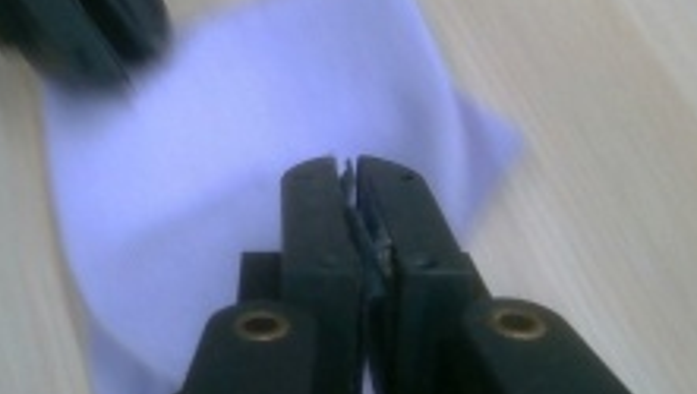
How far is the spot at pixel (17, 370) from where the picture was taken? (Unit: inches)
5.3 in
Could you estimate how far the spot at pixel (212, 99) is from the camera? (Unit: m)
0.157 m
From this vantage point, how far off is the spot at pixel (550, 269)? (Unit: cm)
15.1 cm
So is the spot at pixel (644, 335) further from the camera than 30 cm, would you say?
no
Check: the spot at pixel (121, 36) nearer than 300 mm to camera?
yes
